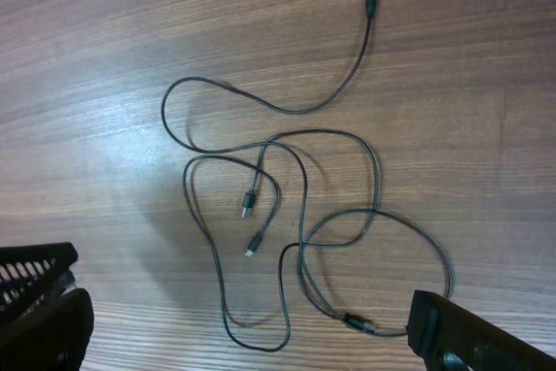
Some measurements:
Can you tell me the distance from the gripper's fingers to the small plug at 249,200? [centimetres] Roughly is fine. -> 29 cm.
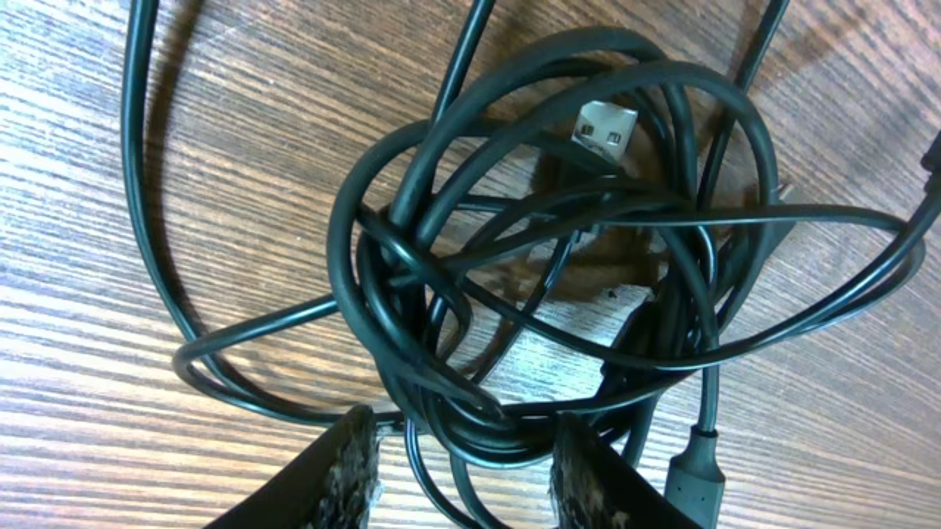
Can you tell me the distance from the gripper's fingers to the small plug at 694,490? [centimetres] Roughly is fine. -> 8 cm.
